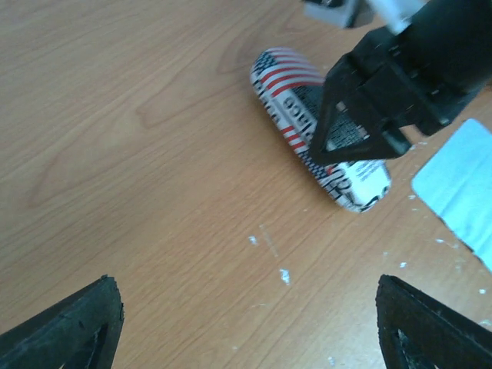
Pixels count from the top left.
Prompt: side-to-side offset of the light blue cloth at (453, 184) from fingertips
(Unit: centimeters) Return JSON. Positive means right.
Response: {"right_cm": 21.0}

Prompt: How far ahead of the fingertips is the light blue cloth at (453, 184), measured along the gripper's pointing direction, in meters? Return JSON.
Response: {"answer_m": 0.206}

